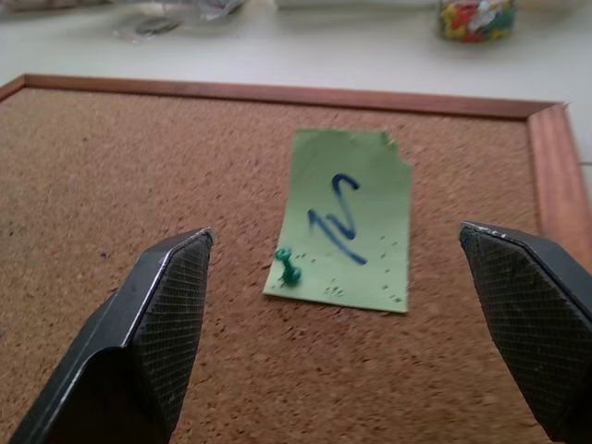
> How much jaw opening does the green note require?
Approx. 5.2 cm
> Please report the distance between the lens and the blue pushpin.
Approx. 13.4 cm
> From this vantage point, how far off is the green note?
Approx. 15.1 cm
